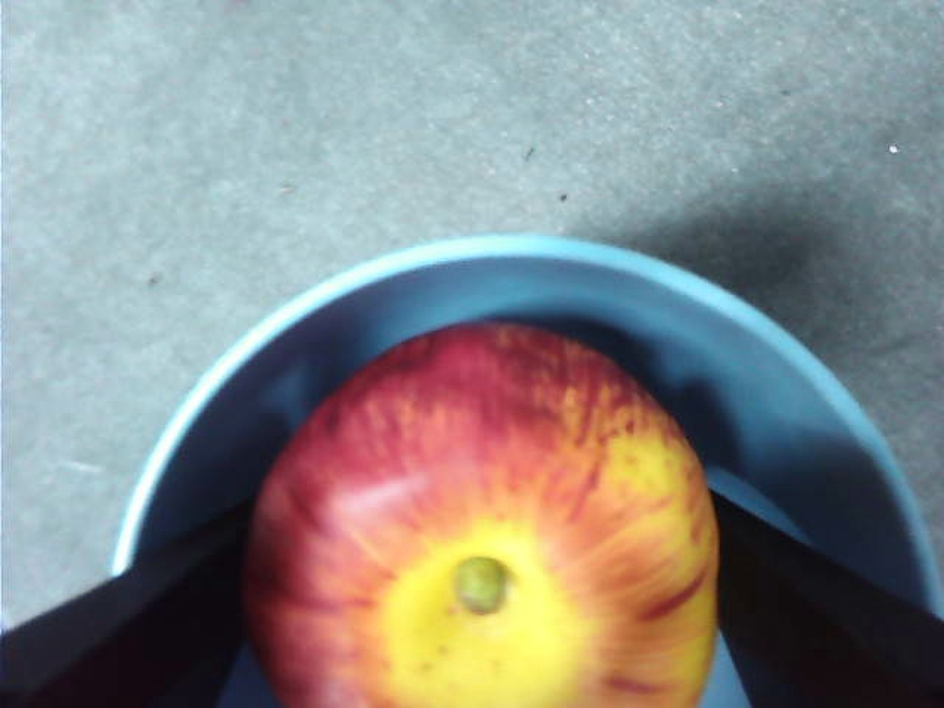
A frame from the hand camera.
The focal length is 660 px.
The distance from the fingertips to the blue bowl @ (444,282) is 0.045 meters.
